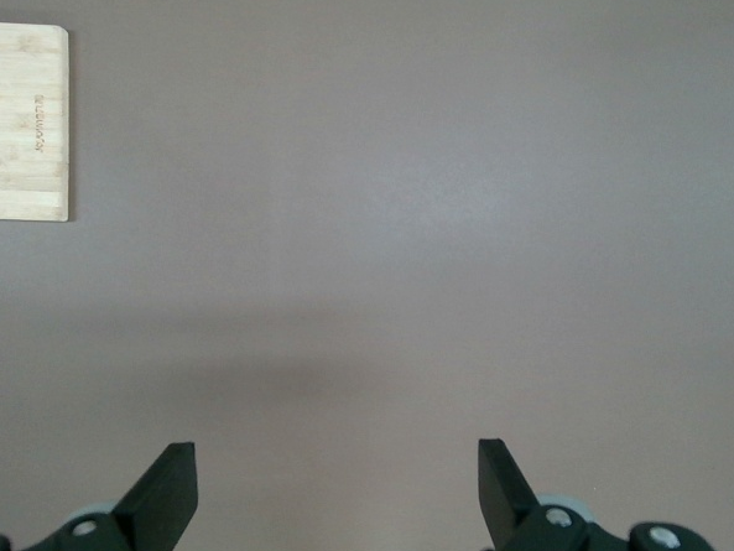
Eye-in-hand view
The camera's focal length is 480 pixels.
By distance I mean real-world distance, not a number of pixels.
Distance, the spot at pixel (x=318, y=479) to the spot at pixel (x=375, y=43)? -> 57.1 cm
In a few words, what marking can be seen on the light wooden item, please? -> Small brown lettering
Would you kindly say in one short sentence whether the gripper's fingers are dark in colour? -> Yes, the gripper's fingers are black.
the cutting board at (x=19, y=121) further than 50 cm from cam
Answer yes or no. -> Yes
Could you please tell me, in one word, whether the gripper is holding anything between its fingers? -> No
